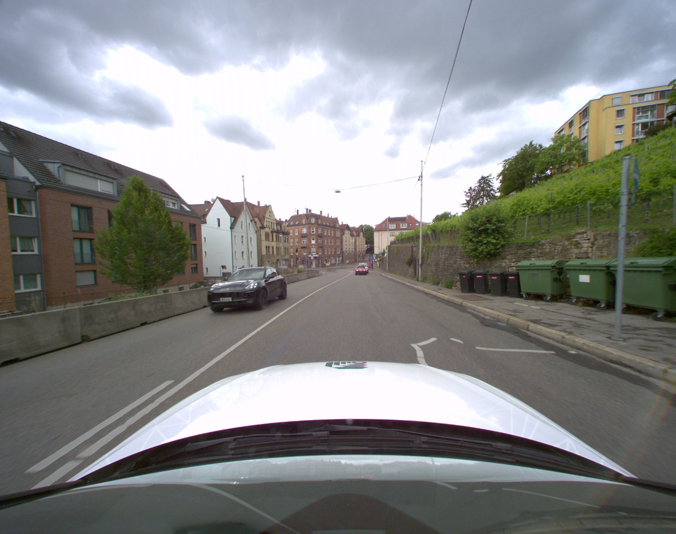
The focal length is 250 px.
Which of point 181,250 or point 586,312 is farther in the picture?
point 181,250

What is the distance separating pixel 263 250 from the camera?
5802 cm

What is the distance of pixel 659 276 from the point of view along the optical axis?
574 centimetres

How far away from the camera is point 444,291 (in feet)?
43.6

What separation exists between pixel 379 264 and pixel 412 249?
49.6m

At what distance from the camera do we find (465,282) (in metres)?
12.0

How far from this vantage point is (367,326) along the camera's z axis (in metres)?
6.44

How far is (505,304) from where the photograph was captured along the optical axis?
28.8 feet

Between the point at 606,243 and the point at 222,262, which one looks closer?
the point at 606,243

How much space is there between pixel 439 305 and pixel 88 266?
1130 inches

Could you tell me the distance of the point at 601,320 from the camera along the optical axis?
236 inches

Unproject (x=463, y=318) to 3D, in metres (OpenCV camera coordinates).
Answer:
(3.61, 1.55, 7.55)

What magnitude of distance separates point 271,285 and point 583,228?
41.7 ft

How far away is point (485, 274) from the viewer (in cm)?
1122

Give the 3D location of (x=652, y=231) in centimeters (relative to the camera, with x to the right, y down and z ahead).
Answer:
(856, -93, 699)

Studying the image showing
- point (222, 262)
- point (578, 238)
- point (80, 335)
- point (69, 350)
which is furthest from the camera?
point (222, 262)

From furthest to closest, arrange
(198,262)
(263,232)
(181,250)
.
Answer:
(263,232) > (198,262) > (181,250)

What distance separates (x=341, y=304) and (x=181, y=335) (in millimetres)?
5493

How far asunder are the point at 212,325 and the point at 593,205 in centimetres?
1394

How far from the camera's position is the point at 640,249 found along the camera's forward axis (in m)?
7.24

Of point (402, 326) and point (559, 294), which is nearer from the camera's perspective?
point (402, 326)

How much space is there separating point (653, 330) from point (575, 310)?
2185 millimetres

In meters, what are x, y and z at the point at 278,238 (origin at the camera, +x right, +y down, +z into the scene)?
(-16.37, -6.73, 64.15)
